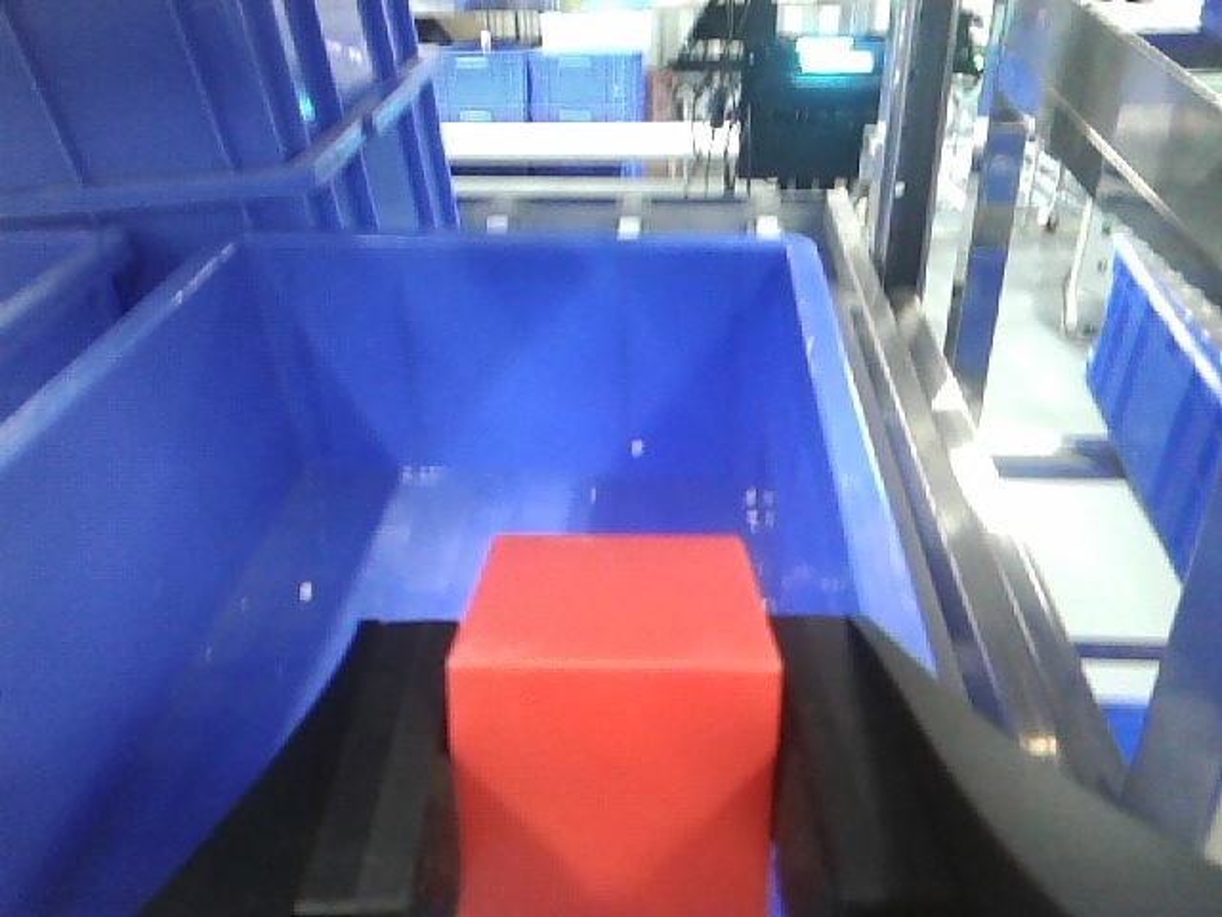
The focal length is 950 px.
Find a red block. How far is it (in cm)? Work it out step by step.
Pixel: (615, 717)
Edges: (447, 725), (779, 725)
Size in pixels = 779 - 447 = 332 px
Actual size ≈ 3.3 cm
Depth = focal length × actual size / size in pixels = 950 × 3.3 / 332 = 9.4 cm
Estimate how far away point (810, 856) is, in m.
0.083
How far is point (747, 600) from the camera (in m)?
0.106
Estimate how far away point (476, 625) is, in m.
0.100
